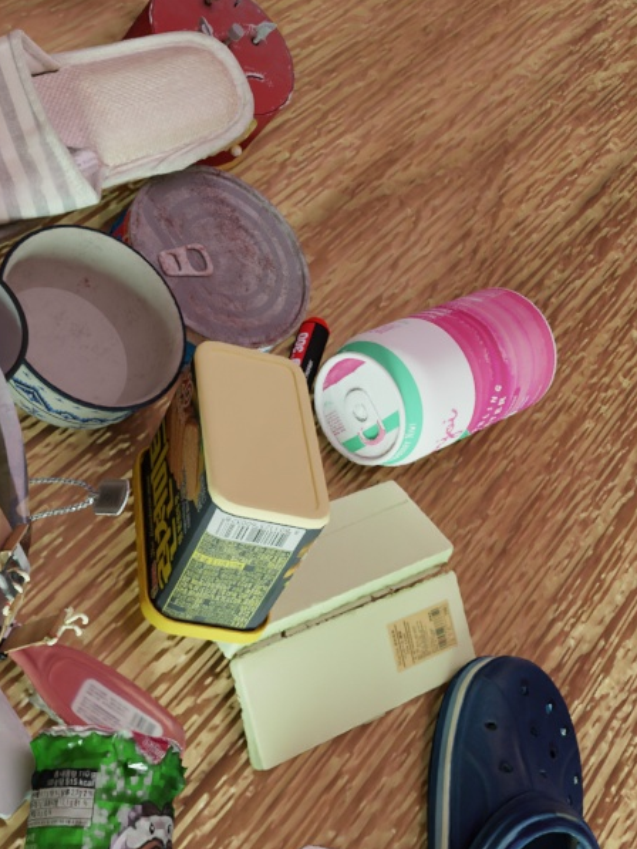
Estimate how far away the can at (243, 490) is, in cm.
70.6
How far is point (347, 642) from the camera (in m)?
0.76
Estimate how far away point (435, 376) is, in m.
0.82
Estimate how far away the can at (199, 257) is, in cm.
82.4
